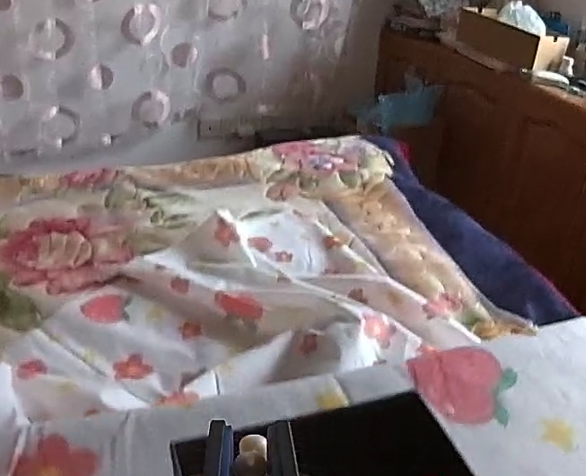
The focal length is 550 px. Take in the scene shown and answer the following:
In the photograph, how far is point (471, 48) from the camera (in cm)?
175.1

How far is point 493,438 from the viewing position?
0.317 m

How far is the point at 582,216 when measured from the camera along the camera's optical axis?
141.5cm

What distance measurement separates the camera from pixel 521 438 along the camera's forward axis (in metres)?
0.318

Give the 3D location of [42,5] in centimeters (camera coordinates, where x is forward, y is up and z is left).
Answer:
(159.3, 79.9, 81.1)

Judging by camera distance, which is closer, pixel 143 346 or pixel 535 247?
pixel 143 346

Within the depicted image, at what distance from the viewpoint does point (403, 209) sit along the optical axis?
1170 mm

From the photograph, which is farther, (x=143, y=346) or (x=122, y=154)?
(x=122, y=154)

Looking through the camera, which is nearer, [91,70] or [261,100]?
[91,70]

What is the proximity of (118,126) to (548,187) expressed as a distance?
1.469 meters

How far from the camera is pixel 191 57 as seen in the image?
6.251 feet

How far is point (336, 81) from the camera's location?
2143 mm

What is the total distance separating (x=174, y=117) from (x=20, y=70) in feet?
1.970

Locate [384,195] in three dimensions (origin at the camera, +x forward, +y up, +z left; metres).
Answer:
(1.211, 0.096, -0.203)

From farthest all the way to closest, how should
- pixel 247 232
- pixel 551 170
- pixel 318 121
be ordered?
pixel 318 121 > pixel 551 170 > pixel 247 232

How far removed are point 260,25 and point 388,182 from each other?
3.300 feet

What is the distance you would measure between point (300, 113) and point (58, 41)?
3.137ft

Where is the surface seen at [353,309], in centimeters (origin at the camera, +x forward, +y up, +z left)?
(72.6, -9.4, -8.0)

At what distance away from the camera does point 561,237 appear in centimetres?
149.6

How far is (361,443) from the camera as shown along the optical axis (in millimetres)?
261

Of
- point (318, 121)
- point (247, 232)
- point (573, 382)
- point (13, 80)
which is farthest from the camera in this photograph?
point (318, 121)

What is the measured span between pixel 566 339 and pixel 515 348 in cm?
5.6

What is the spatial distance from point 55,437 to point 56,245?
0.752 meters
